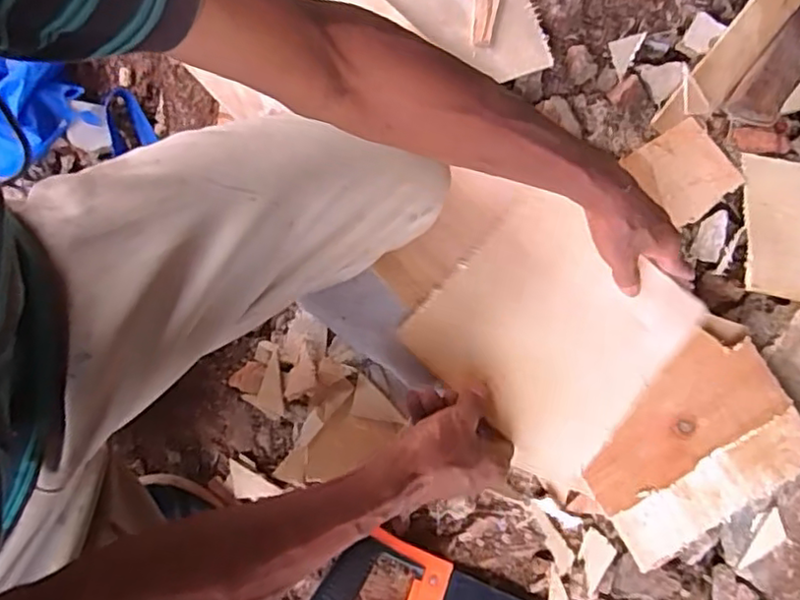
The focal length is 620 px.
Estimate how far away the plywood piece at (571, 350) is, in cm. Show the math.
Edge pixels: (421, 239), (635, 402)
Actual size ≈ 24.2 cm
Size in the image = sqrt((635 - 421)^2 + (402 - 239)^2) = 269 px
Distance = focal length * actual size / size in the image = 620 * 24.2 / 269 = 55.8 cm
